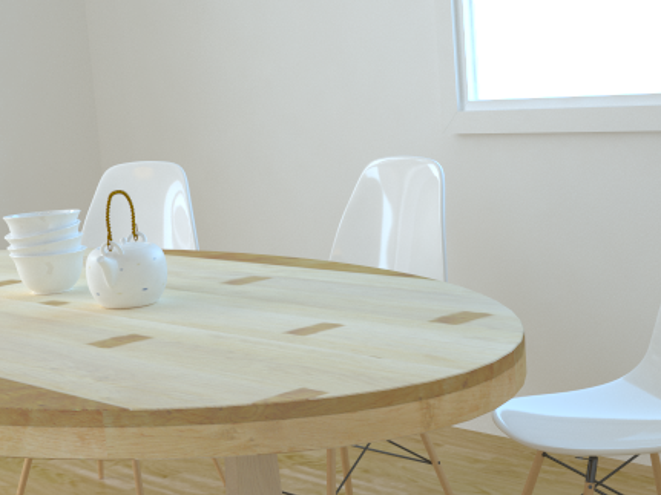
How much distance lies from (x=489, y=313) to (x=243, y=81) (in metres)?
2.65

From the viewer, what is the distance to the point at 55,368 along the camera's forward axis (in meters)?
1.98

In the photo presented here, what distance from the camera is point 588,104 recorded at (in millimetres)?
3568

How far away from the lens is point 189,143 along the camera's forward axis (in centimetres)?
492

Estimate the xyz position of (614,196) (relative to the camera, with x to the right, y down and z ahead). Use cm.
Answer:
(75, -13, 359)

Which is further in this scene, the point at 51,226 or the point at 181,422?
the point at 51,226

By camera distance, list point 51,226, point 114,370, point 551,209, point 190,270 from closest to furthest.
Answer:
point 114,370, point 51,226, point 190,270, point 551,209

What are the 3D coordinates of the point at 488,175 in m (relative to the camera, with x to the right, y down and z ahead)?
(0.45, -0.21, 3.90)

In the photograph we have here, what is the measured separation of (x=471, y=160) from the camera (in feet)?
12.9

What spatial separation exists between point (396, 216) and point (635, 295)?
769 mm

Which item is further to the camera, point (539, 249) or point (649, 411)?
point (539, 249)

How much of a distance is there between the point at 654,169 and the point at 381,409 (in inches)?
77.6

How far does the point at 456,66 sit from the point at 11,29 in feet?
6.50

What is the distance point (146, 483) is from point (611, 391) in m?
1.65

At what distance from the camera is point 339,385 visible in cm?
175

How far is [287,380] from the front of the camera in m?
1.79

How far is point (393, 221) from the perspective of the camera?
3226 millimetres

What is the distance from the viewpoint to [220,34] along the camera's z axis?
470 centimetres

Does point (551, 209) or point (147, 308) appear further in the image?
point (551, 209)

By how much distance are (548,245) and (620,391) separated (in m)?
1.20

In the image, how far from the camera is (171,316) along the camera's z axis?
7.64ft

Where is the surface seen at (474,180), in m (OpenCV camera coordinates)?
(0.42, -0.19, 3.94)

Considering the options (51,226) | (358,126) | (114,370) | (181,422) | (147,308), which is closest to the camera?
(181,422)
